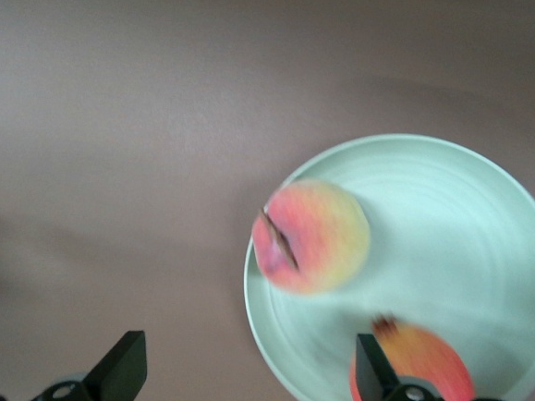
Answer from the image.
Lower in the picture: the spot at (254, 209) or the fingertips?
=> The fingertips
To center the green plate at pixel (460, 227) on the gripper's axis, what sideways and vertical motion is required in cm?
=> 15.5 centimetres to the right, 3.3 centimetres up
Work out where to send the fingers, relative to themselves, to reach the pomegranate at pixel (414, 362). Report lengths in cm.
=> 10.1 centimetres to the right, 4.7 centimetres down, 6.3 centimetres forward
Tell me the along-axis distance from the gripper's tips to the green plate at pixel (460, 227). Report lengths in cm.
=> Roughly 11.7 centimetres
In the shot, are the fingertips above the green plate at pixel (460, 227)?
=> No
